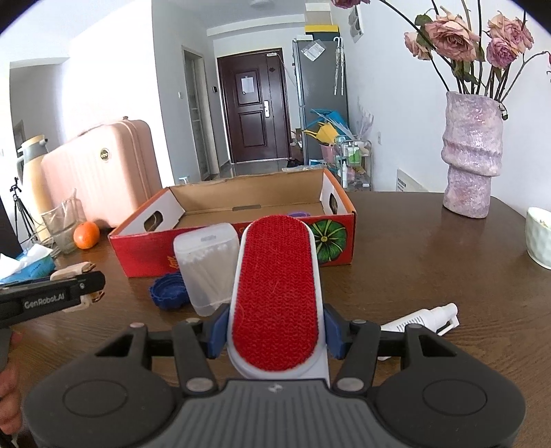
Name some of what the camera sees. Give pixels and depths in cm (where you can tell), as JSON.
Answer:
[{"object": "pink vase", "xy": [472, 155], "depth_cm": 33.0}, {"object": "clear cotton swab box", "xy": [207, 265]}, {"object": "blue lid", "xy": [169, 291], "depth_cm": 28.0}]

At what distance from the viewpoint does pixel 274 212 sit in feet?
1.555

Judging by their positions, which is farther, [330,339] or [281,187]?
[281,187]

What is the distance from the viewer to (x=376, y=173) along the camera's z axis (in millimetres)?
1727

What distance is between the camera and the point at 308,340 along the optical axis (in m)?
0.112

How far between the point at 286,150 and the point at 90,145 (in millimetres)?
4289

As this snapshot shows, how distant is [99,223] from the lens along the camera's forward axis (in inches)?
18.90

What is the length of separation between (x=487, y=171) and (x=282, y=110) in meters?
4.303

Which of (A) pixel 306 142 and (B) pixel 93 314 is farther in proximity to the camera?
(A) pixel 306 142

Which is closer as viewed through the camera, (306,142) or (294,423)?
(294,423)

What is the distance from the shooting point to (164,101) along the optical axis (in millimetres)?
2224

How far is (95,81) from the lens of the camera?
75.82 inches

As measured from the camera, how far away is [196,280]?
0.236 m

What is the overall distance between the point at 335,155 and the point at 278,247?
6.938 feet

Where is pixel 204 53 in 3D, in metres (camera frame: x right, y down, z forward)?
(-1.145, -3.113, 3.092)

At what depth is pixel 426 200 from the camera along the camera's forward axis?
473 mm

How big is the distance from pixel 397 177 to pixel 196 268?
1.371m

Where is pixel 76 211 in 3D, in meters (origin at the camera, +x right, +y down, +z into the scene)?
(-0.453, -0.085, 0.445)
